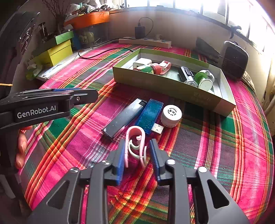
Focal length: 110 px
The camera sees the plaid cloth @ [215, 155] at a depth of 11.2 cm.
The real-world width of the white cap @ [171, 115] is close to 2.7 cm.
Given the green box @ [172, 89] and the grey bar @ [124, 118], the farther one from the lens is the green box.
